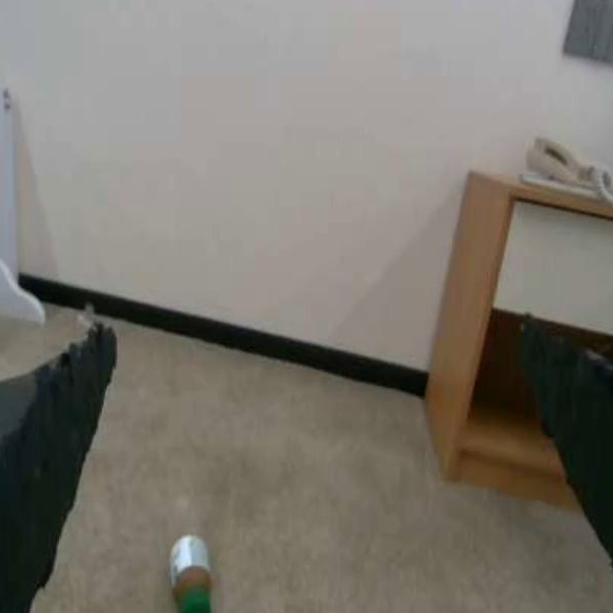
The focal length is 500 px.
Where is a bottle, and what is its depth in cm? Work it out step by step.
Position in the image: (188, 581)
Endpoints: (171, 587), (212, 583)
Span in pixels = √((212 − 171)² + (587 − 583)²) = 41 px
True span ≈ 5.1 cm
Distance = focal length × true span ÷ span in pixels = 500 × 5.1 ÷ 41 = 62.2 cm
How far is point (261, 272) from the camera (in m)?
1.259
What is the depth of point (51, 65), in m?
1.195
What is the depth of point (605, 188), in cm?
83.3
